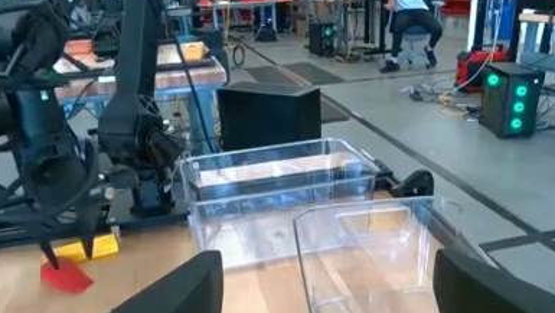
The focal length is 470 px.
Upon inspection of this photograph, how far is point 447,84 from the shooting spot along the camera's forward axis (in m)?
4.478

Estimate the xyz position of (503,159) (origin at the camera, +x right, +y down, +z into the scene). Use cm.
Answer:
(141.9, 1.8, 287.2)

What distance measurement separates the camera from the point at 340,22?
5416 mm

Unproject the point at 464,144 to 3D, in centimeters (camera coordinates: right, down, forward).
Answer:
(128.0, -7.7, 314.8)

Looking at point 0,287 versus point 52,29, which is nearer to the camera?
point 52,29

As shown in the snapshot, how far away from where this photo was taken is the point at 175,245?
612mm

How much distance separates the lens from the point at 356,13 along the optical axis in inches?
213.63

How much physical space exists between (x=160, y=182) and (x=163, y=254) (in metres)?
0.117

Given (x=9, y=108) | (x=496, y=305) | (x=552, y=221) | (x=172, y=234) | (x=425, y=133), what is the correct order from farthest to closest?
(x=425, y=133) → (x=552, y=221) → (x=172, y=234) → (x=9, y=108) → (x=496, y=305)

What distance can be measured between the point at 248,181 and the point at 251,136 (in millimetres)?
1967

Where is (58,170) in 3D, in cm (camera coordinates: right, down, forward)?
(-22.9, 1.6, 49.4)

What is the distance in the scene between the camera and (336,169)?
0.685 m

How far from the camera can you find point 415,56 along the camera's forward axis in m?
5.351

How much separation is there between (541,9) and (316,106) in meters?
2.043

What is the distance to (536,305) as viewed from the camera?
0.240 ft

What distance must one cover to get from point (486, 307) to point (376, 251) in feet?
1.629

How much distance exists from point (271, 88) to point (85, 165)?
2.180 metres

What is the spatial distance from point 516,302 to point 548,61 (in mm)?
3849

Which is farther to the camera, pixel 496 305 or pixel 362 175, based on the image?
pixel 362 175

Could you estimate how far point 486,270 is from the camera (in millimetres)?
89

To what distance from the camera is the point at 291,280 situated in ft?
1.727

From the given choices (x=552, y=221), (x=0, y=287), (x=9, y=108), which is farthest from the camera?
(x=552, y=221)
